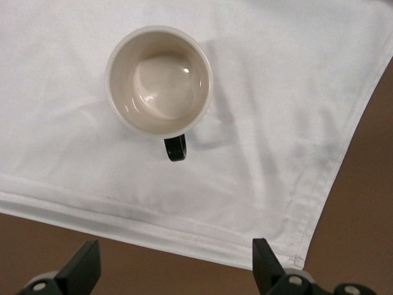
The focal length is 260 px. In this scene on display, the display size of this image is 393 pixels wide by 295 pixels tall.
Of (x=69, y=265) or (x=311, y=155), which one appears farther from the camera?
(x=311, y=155)

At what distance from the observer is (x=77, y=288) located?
120 mm

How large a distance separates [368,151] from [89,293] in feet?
1.030

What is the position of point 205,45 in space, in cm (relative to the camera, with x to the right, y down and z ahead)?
(0.9, -10.4, 26.3)

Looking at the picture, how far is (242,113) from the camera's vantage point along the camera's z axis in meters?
0.290

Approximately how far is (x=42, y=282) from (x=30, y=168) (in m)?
0.236

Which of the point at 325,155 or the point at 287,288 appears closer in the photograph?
the point at 287,288

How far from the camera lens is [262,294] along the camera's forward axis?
0.388 feet

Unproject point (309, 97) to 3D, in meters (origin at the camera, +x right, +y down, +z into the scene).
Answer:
(0.125, -0.055, 0.287)

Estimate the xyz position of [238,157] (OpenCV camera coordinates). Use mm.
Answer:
(49, 11, 302)

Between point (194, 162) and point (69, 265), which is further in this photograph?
point (194, 162)

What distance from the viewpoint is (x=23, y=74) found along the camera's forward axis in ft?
0.917

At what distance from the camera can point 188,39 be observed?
0.206 m

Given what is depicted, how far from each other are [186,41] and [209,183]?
0.165 m

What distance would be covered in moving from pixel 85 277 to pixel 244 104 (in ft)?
0.732

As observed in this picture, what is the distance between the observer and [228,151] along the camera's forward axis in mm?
300

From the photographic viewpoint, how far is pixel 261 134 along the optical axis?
0.296 m

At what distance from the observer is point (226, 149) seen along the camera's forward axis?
29.9 centimetres

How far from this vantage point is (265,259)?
12.4 centimetres

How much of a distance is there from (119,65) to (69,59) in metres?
0.104
